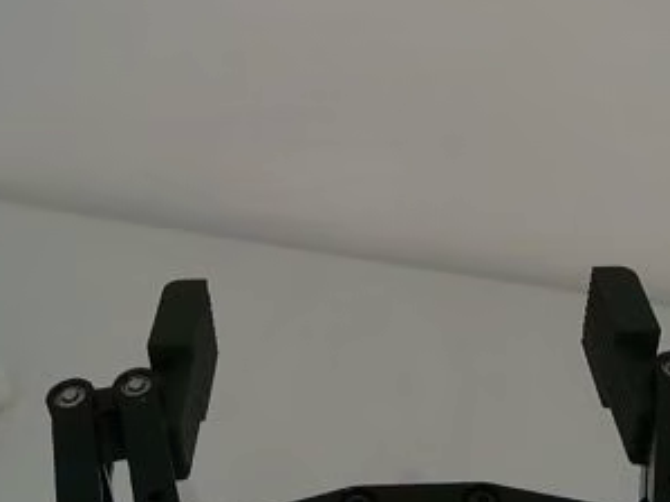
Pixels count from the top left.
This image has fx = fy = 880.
Out of pixel (x=321, y=63) and pixel (x=574, y=453), the one further from the camera is pixel (x=321, y=63).
In terms of distance to the camera, between pixel (x=574, y=415) and pixel (x=41, y=258) the larger belongs to pixel (x=41, y=258).
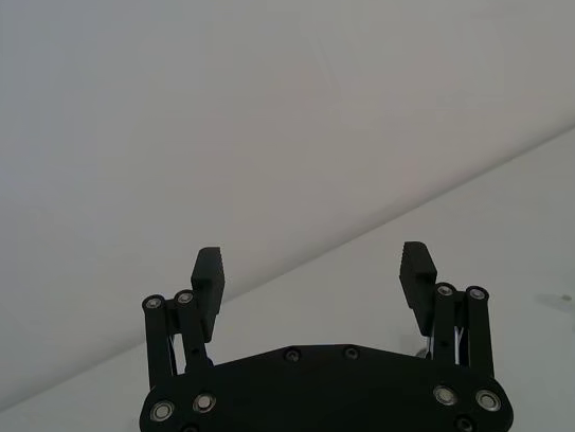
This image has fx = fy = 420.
Out of pixel (x=341, y=179) and pixel (x=103, y=302), the one further from the camera is pixel (x=341, y=179).
In terms of distance to the camera, between pixel (x=317, y=339) and pixel (x=308, y=83) the larger belongs to pixel (x=308, y=83).
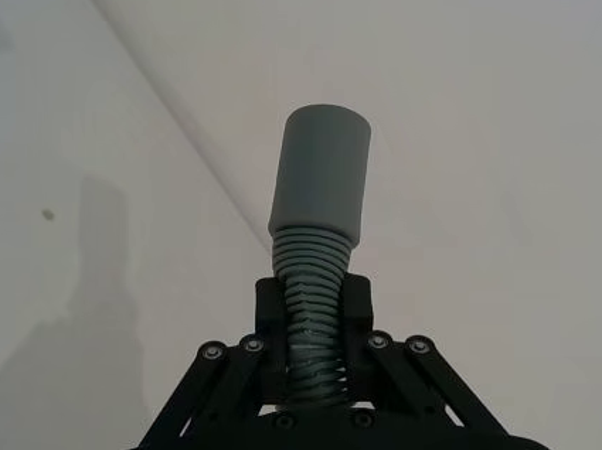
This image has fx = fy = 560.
Out of pixel (x=121, y=24) and pixel (x=122, y=319), the one further from the camera is pixel (x=121, y=24).
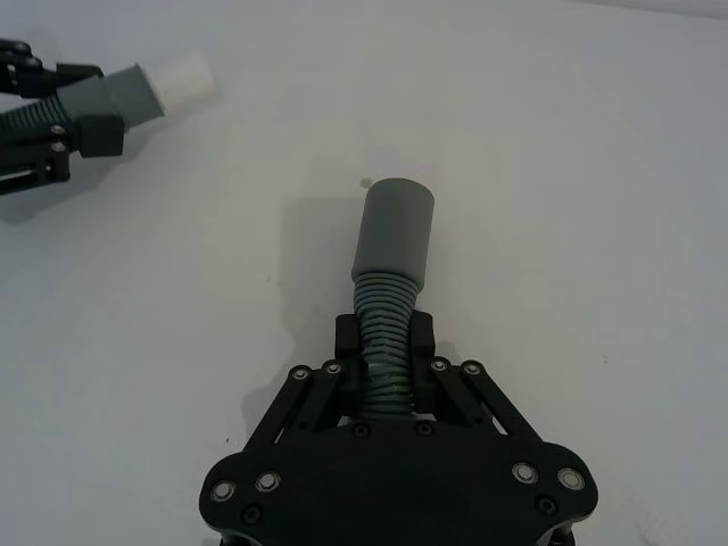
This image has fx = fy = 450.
Out of pixel (x=287, y=452) and pixel (x=323, y=282), the one further from the camera is pixel (x=323, y=282).
